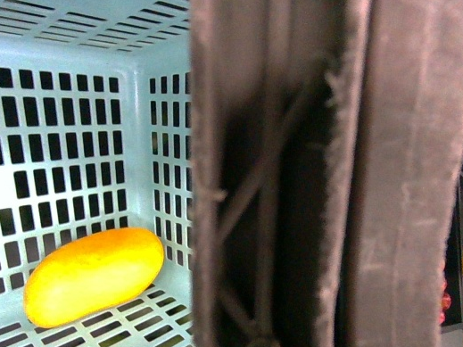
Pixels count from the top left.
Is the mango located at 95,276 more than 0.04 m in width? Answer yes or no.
yes
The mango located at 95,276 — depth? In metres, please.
0.28 m
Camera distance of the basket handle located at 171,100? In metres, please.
0.29 m
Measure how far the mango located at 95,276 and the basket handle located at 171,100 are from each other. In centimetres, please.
16 cm
